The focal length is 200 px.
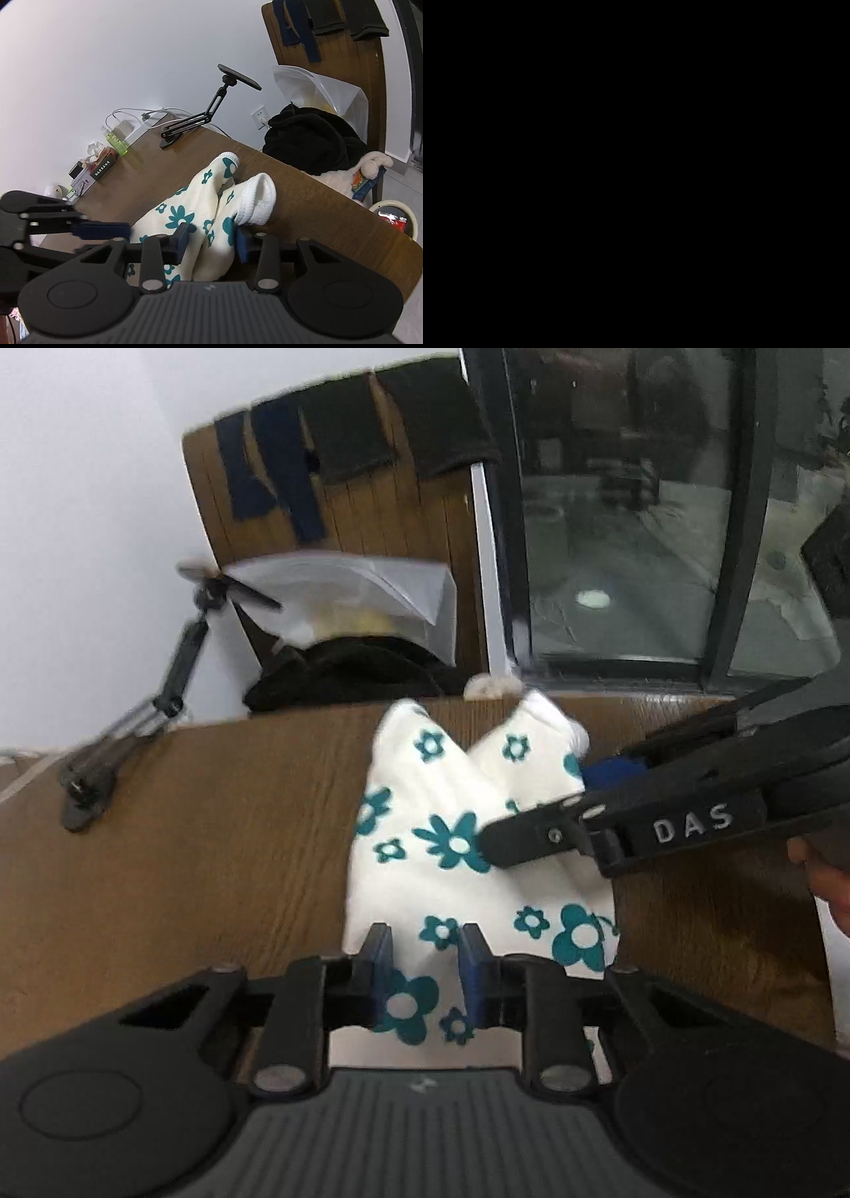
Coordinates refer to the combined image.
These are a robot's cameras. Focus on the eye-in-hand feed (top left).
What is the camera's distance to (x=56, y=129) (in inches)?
22.05

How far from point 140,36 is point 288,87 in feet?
1.86

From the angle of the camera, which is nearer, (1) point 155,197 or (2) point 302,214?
(2) point 302,214

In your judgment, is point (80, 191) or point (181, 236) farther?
point (80, 191)

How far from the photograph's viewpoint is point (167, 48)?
0.63 meters

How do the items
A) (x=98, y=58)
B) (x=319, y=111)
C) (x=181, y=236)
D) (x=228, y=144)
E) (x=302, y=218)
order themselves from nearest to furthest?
(x=181, y=236)
(x=302, y=218)
(x=228, y=144)
(x=319, y=111)
(x=98, y=58)

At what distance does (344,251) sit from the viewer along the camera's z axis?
4.60 inches

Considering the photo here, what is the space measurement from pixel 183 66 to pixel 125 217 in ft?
2.07

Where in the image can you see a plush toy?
(370, 163)

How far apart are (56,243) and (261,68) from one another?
1.11 meters

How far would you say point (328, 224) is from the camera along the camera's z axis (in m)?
0.14

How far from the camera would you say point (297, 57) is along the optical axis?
1.770 ft

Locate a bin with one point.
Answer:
(396, 212)

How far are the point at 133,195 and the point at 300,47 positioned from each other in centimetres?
65.8

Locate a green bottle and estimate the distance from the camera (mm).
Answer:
[118, 141], 612 mm

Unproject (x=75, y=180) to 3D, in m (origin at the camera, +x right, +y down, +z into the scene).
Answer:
(-0.503, -0.002, 0.605)

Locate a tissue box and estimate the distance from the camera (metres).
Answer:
[102,166], 0.614 metres

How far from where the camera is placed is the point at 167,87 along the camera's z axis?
2.276ft

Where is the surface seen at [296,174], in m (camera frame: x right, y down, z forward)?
(0.086, -0.006, 0.191)

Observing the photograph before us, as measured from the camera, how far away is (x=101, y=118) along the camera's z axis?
62.8 cm

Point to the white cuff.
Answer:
[261, 201]

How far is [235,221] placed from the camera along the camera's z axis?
133 mm
